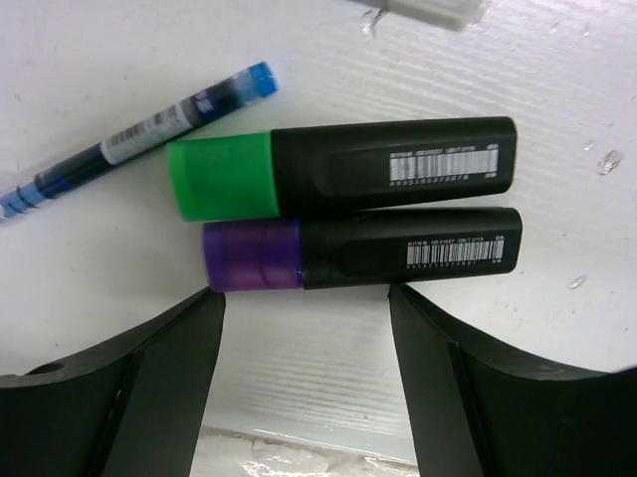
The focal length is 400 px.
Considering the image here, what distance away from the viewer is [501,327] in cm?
15.5

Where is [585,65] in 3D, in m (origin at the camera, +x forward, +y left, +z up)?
(0.114, -0.078, 0.052)

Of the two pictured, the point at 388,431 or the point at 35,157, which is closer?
the point at 35,157

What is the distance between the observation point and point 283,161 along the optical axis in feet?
0.369

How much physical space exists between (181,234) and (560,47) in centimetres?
13.3

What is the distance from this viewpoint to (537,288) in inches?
5.78

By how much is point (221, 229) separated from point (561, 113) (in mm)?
111

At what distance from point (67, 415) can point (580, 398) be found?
0.228 feet

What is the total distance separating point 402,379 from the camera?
5.05 inches

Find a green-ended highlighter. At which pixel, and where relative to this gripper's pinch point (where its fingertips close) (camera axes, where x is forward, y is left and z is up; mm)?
(342, 174), offset (-35, -12, 39)

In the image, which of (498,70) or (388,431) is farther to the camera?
(388,431)

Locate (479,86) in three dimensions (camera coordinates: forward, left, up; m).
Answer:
(0.117, -0.048, 0.046)

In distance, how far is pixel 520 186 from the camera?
0.427 ft

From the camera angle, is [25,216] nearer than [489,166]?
No

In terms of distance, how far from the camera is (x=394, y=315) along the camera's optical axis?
13.9 cm

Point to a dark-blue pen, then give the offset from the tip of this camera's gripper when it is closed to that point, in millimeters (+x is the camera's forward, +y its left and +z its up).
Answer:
[129,144], offset (-23, 56, 50)

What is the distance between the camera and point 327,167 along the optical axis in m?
0.113

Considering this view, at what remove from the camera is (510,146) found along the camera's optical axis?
0.114 meters

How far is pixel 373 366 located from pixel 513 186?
8.9 centimetres

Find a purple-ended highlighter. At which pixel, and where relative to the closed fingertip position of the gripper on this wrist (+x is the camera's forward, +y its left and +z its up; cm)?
[364,253], offset (-2.5, -1.9, 1.5)
